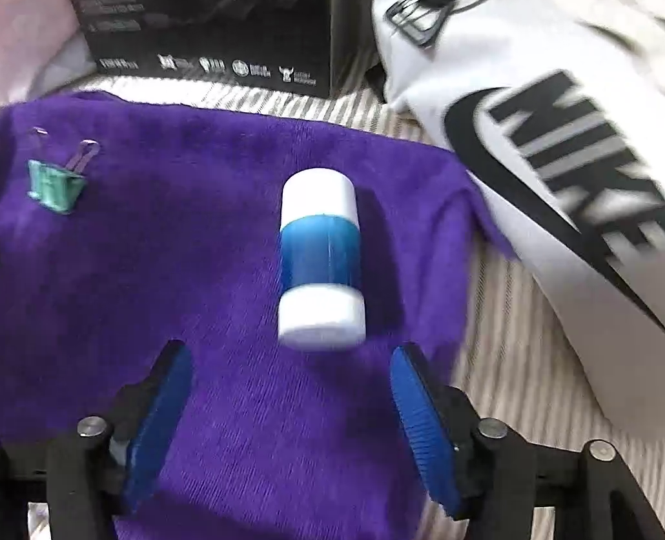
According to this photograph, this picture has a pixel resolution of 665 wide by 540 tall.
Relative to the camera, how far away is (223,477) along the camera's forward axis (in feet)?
0.49

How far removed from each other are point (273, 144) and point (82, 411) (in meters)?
0.17

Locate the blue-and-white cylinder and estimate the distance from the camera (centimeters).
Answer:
(319, 253), 16.2 centimeters

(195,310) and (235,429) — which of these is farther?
(195,310)

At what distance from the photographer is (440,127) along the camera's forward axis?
0.19 m

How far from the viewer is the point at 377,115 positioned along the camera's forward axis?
0.25m

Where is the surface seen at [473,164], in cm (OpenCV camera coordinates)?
(6.8, -4.9, 17.6)

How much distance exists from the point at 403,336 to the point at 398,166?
8.2 cm

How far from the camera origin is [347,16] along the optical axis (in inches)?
8.58

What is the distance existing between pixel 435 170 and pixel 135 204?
0.549ft

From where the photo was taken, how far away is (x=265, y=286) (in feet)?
0.62

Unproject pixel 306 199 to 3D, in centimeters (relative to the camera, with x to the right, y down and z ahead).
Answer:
(-1.1, -3.1, 17.3)

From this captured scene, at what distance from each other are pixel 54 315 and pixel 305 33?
22.3cm

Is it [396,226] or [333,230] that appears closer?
[333,230]

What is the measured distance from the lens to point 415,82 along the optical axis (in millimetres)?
196

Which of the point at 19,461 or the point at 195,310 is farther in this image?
the point at 195,310

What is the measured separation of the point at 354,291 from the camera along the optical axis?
0.518ft

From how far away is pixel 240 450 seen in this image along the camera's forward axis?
0.16 metres
